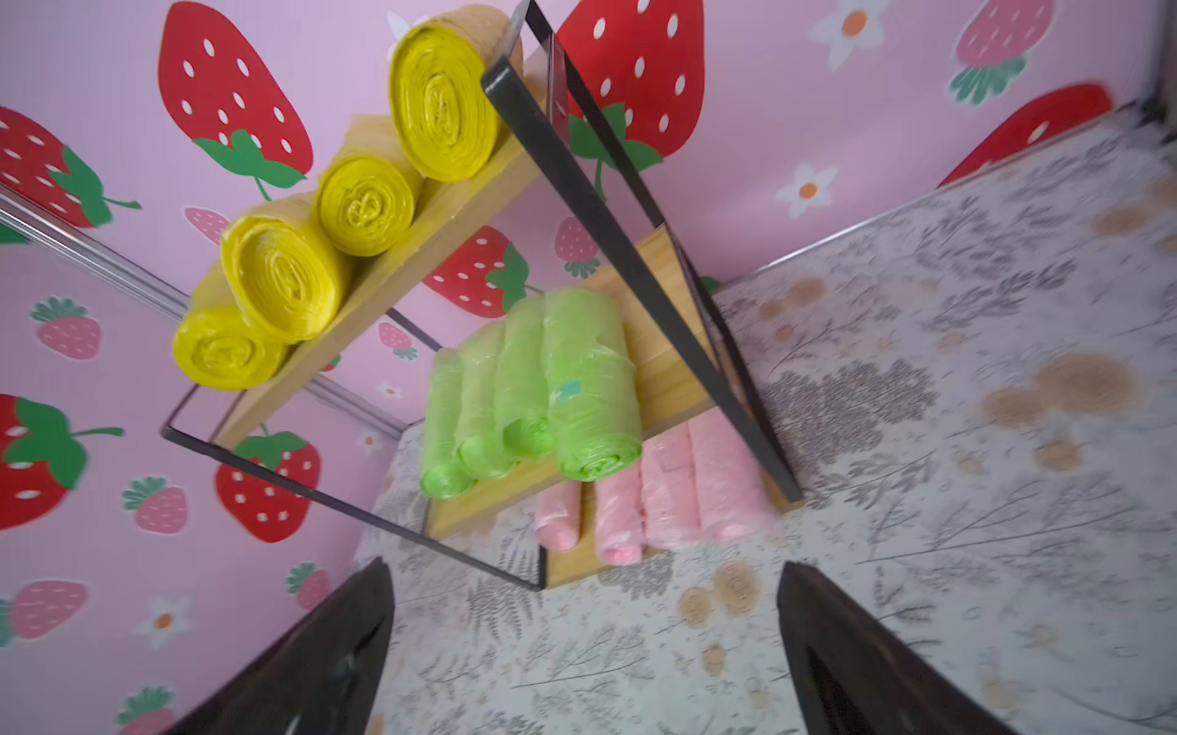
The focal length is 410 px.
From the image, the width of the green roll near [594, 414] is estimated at 6 cm.
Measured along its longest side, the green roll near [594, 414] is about 14 cm.
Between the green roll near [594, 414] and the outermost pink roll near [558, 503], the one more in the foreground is the green roll.
